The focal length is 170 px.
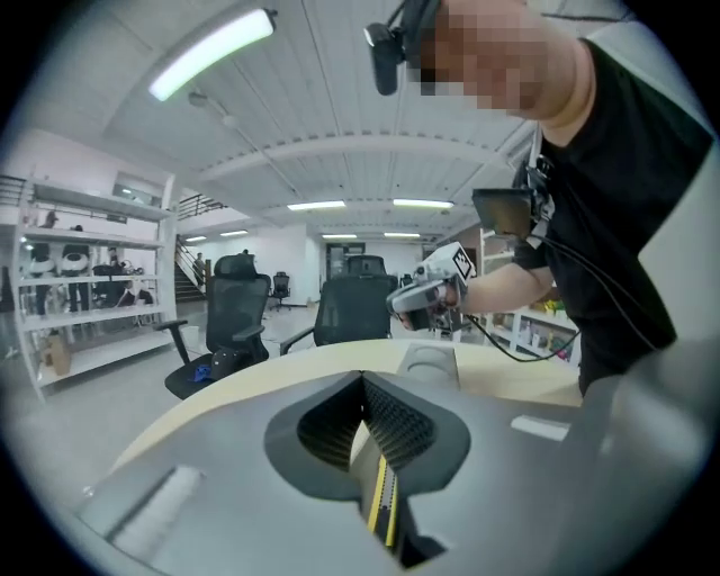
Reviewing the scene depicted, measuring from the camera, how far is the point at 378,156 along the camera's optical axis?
2288mm

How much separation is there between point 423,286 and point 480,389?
0.952ft

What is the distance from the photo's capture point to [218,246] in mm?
4777

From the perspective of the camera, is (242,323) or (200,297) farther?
(200,297)

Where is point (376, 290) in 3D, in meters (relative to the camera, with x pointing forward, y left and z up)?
(1.125, -0.119, -0.019)

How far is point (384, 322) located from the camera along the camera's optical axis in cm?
103.7

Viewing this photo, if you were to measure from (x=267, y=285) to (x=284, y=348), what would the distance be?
462mm

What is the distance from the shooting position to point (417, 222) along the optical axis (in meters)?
4.835

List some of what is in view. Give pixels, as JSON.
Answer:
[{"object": "knife", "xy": [383, 501]}]

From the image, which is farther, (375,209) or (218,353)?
(375,209)

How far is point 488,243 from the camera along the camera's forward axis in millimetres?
3203

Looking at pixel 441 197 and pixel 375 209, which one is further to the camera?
pixel 375 209

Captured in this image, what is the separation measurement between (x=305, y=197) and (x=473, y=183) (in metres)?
3.652

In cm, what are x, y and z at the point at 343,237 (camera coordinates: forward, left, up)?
(515.1, 46.3, 156.3)

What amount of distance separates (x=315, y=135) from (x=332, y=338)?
2.507m

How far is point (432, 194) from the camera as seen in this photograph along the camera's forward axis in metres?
3.294

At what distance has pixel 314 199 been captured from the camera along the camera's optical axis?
12.435 ft

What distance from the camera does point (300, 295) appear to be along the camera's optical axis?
16.791 ft
